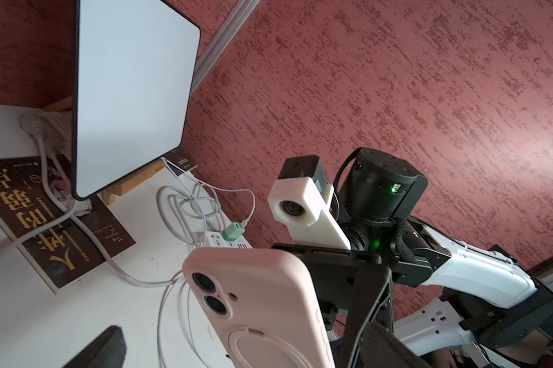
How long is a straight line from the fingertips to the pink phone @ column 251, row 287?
Approximately 0.036m
